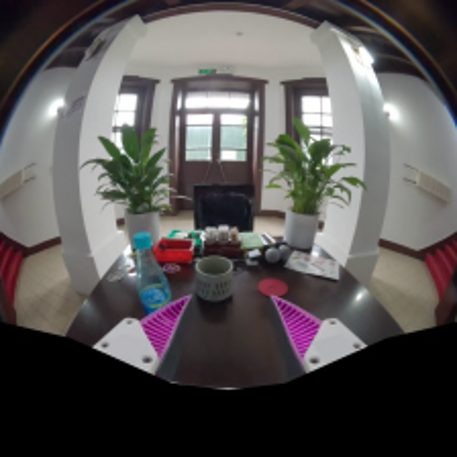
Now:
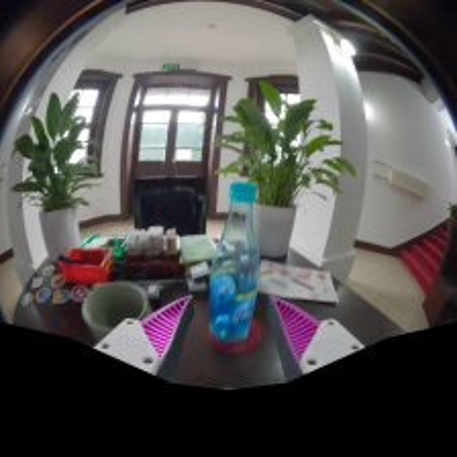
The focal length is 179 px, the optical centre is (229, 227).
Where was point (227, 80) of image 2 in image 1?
[264, 84]
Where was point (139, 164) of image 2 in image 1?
[186, 163]
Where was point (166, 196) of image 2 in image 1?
[223, 200]
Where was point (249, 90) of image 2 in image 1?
[286, 94]
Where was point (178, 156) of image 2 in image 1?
[223, 156]
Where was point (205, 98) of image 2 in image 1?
[244, 101]
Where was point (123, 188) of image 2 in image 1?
[172, 186]
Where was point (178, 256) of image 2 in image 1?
[239, 244]
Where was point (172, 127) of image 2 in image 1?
[216, 129]
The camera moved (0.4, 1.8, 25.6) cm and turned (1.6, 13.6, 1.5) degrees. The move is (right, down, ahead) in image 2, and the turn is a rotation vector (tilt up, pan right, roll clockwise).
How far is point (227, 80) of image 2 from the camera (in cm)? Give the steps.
Match in image 1: (264, 84)
Lens distortion: too large to triangulate
Estimated depth ≈ 256.1 cm
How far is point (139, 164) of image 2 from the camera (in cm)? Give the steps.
Match in image 1: (186, 163)
Lens distortion: too large to triangulate
Estimated depth ≈ 311.6 cm
